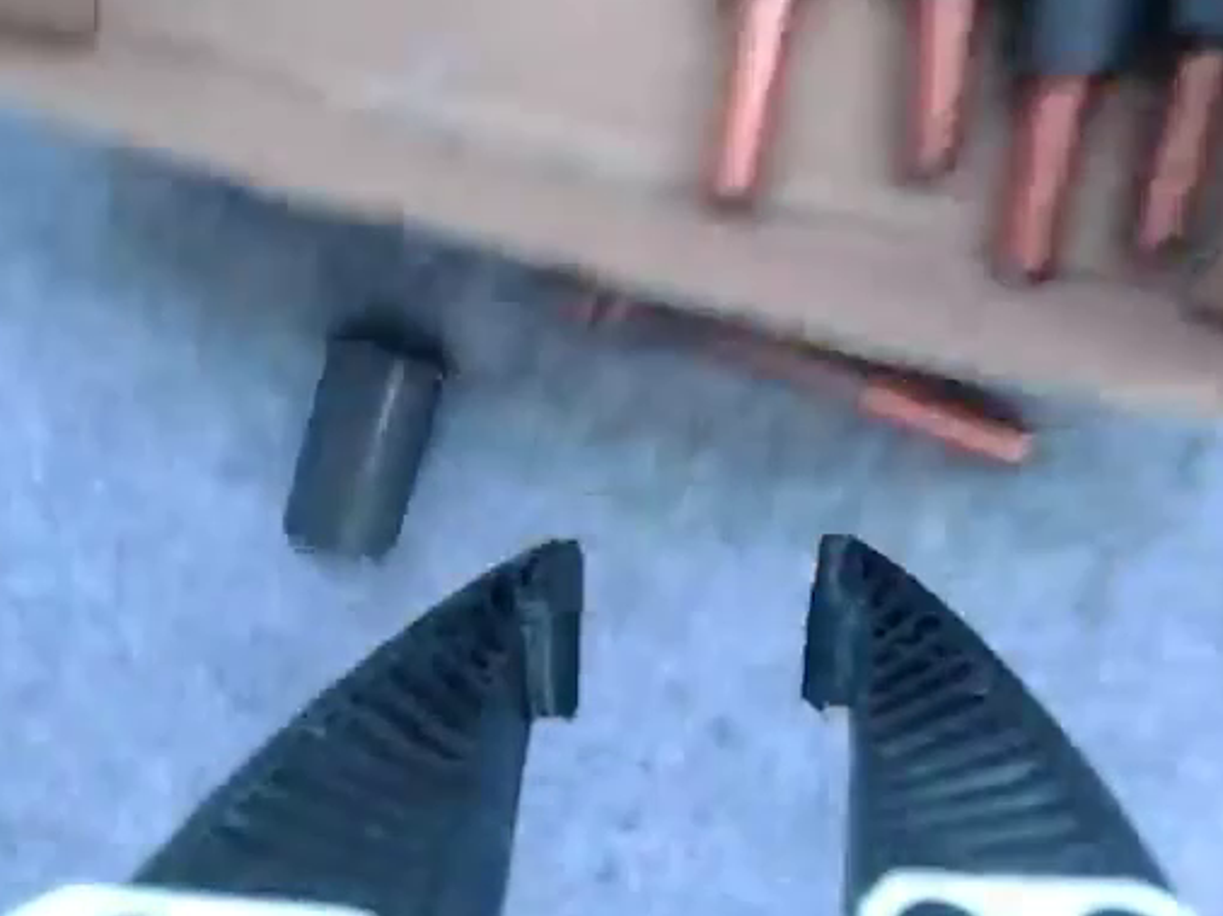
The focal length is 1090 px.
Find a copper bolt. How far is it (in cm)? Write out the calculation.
Pixel: (1183, 155)
Edge pixels: (1155, 251), (1211, 51)
Size in the image = √((1211 − 1155)² + (251 − 51)²) = 208 px
Actual size ≈ 2.8 cm
Distance from the camera = focal length × actual size / size in the image = 1090 × 2.8 / 208 = 14.7 cm
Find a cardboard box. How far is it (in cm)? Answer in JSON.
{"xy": [400, 10], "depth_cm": 16.7}
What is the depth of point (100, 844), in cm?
20.1
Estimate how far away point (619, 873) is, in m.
0.190
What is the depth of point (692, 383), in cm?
17.2
